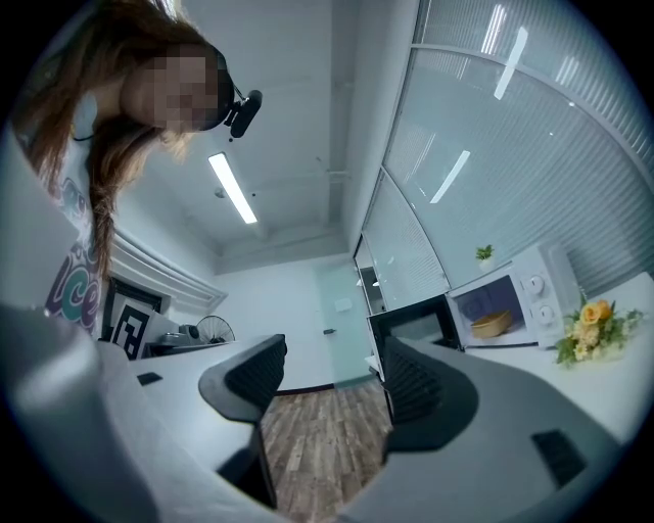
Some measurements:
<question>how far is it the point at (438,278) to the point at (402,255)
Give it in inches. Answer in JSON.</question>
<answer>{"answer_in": 19.2}</answer>
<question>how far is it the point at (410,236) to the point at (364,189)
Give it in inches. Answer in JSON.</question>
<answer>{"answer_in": 41.0}</answer>
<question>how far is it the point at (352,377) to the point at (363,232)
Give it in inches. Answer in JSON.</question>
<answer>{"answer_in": 93.8}</answer>
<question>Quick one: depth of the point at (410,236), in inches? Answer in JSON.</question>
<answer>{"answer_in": 47.0}</answer>
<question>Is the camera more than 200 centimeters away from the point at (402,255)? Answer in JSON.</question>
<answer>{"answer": false}</answer>
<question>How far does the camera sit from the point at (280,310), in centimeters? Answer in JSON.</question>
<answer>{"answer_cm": 269.3}</answer>
